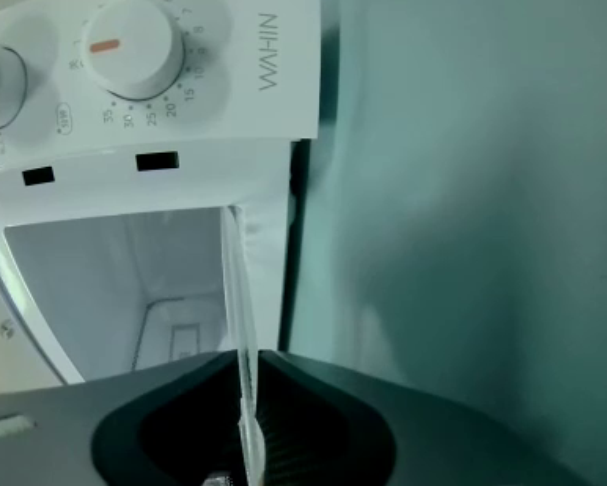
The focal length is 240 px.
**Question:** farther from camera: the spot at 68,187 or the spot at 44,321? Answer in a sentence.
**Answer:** Of the spot at 68,187 and the spot at 44,321, the more distant from the viewpoint is the spot at 44,321.

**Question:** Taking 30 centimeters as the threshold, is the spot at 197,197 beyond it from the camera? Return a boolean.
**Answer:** false

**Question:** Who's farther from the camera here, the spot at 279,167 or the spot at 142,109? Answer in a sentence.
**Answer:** Depth comparison of the spot at 279,167 and the spot at 142,109: the farther is the spot at 279,167.

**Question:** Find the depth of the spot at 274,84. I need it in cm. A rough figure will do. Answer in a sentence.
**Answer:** The range from the camera to the spot at 274,84 is 11 centimeters.

